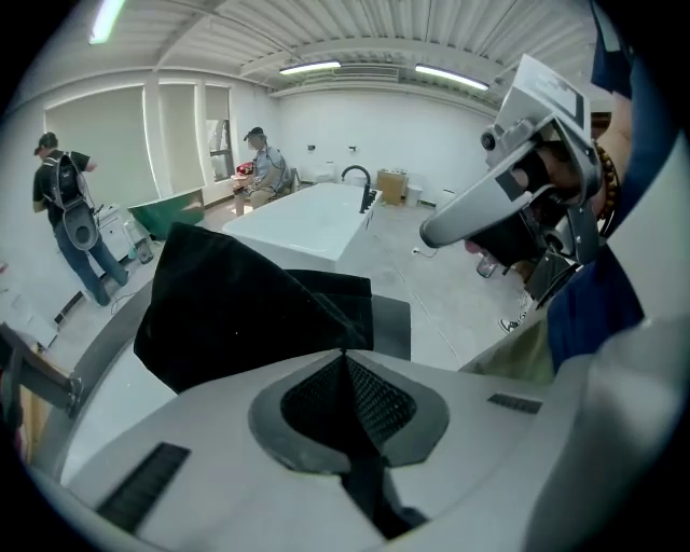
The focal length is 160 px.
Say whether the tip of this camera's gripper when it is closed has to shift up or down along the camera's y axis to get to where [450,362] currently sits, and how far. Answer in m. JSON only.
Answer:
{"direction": "down", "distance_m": 0.580}

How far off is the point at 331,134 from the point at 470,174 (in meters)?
3.647

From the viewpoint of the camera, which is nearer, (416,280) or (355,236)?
(355,236)

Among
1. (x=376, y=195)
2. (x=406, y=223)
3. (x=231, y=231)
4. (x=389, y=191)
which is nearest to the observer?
(x=231, y=231)

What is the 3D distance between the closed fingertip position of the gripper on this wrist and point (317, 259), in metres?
0.594

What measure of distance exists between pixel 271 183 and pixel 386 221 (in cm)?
185.2

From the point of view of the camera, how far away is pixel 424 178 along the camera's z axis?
11.427 feet

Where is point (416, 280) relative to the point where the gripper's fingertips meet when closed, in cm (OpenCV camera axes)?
(73.3, 2.5, 145.3)

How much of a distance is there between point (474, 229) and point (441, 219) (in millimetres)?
25

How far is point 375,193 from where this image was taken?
135.2 cm

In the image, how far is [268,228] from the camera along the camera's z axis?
0.826m

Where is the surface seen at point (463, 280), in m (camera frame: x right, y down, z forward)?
(1.352, 0.088, 1.600)

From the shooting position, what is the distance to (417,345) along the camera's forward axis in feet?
3.444

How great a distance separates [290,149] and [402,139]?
10.106ft

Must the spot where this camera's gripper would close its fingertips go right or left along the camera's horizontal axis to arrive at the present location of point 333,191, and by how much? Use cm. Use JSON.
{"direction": "left", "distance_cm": 10.8}

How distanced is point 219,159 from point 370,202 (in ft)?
13.443

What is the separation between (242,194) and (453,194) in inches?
167.51

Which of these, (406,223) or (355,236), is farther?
(406,223)

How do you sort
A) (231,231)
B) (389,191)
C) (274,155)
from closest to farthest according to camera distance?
(231,231) → (274,155) → (389,191)

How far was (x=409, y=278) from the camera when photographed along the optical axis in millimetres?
1578

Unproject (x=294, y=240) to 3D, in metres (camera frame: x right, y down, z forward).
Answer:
(-0.228, -0.152, 0.742)

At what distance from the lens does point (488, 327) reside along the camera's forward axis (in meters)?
1.146

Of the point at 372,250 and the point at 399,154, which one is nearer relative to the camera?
the point at 372,250

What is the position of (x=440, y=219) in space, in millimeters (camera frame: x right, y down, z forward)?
(70, -39, 104)

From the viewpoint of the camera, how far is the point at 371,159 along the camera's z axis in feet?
11.889

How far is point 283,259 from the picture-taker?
0.751m

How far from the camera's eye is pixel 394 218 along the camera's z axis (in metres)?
2.783
